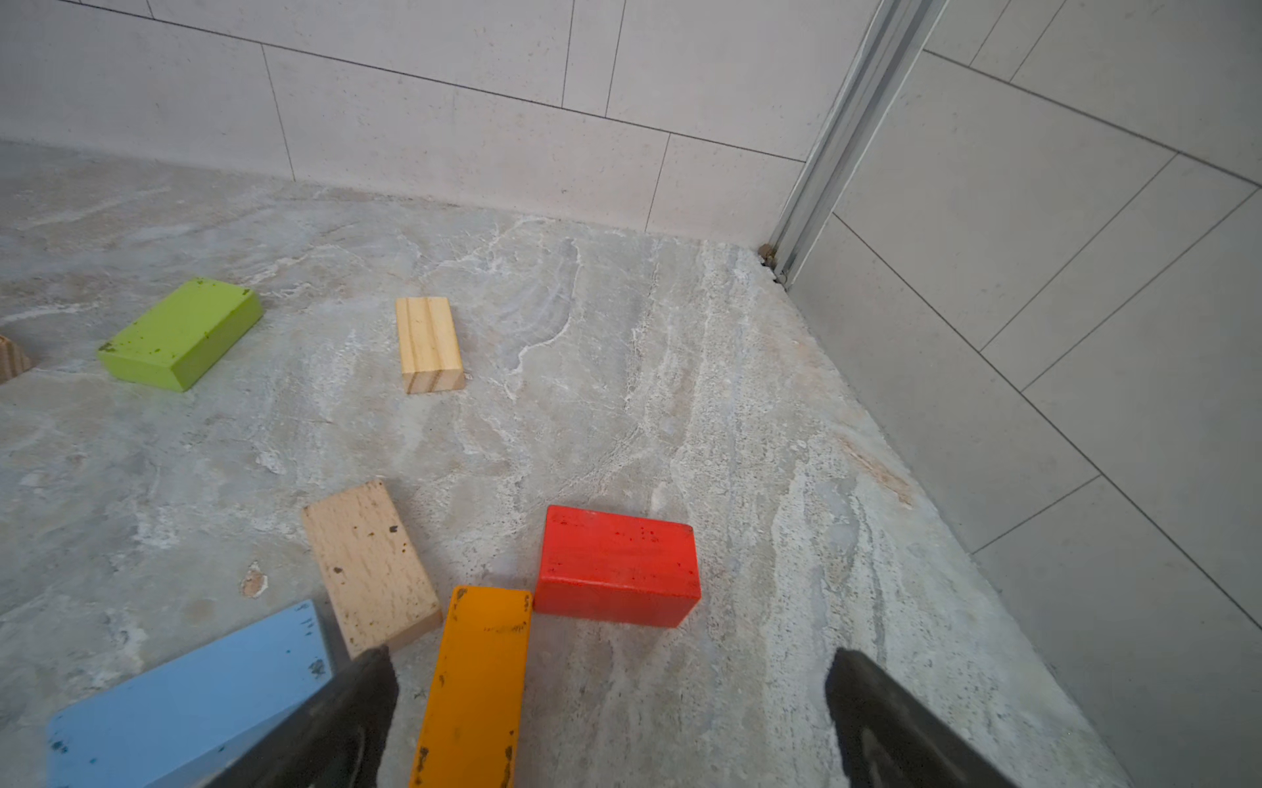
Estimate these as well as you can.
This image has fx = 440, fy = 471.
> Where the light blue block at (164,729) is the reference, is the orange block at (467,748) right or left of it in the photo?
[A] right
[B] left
[A]
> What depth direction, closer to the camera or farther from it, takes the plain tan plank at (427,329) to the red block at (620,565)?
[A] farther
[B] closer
[B]
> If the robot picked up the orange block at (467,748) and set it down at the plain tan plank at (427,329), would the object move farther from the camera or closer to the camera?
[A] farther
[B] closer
[A]
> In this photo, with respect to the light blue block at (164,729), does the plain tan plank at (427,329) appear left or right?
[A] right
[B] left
[A]
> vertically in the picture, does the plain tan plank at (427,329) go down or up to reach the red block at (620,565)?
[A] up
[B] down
[B]
